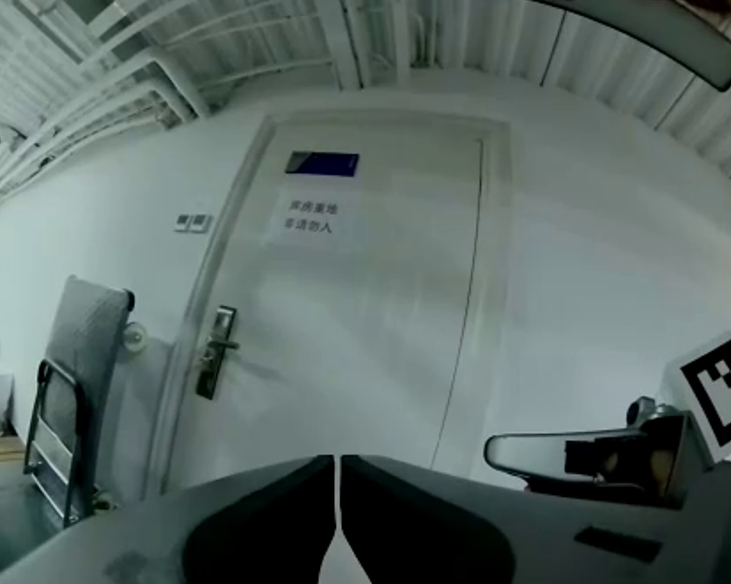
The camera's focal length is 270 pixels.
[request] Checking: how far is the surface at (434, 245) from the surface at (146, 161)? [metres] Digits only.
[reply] 1.626
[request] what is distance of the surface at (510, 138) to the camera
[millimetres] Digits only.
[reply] 919
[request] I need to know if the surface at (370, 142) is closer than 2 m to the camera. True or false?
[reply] True
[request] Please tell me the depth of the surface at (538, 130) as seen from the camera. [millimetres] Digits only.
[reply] 927
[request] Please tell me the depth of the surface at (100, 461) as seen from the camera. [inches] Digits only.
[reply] 27.8
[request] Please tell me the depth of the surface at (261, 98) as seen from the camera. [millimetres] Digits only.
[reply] 1173
